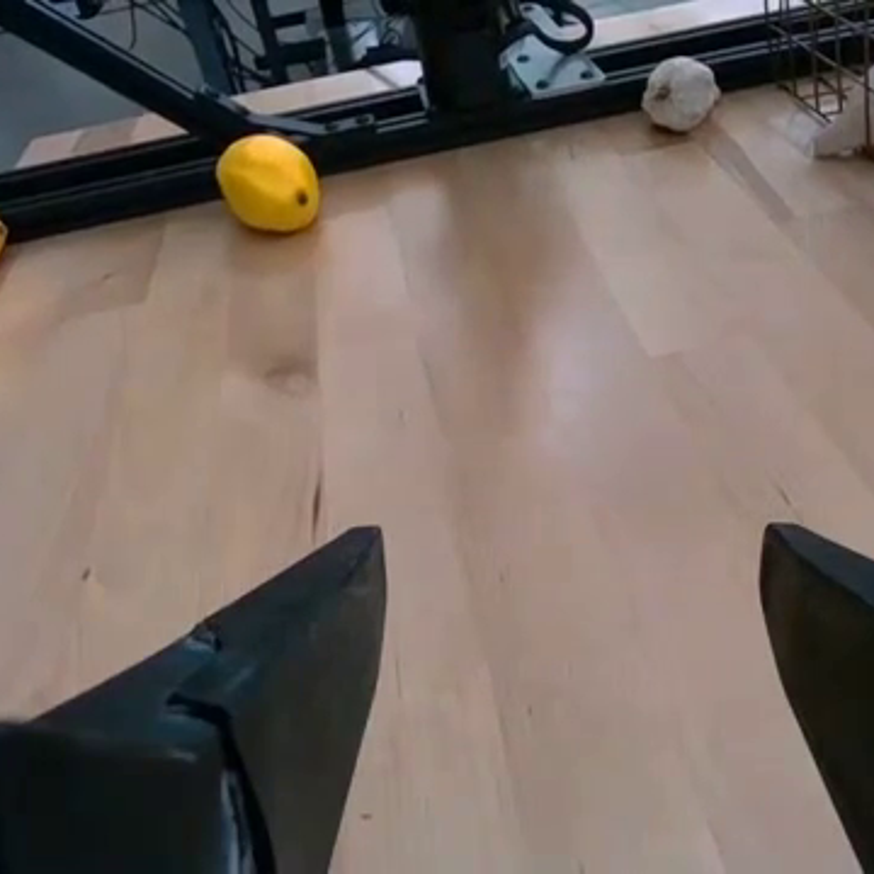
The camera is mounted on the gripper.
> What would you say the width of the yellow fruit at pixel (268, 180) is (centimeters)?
5.4 cm
